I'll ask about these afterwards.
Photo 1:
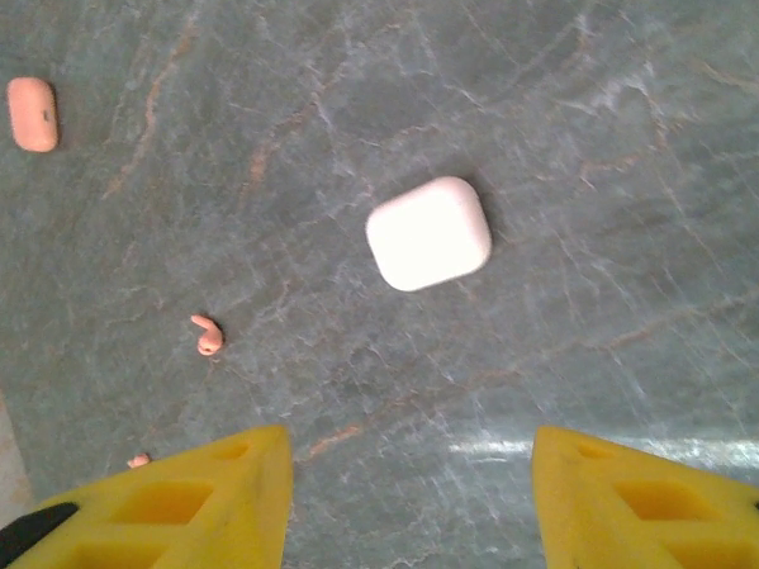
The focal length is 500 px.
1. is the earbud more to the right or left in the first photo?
Left.
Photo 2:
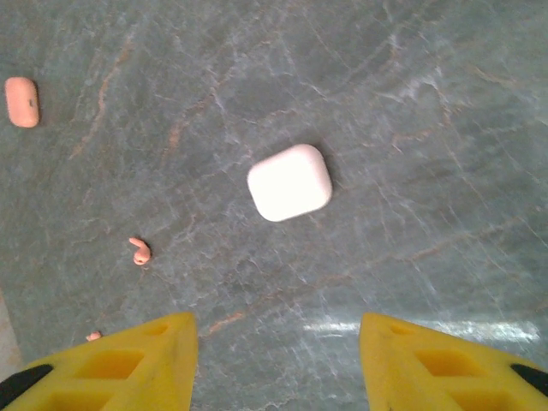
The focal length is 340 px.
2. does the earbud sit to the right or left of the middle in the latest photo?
Left.
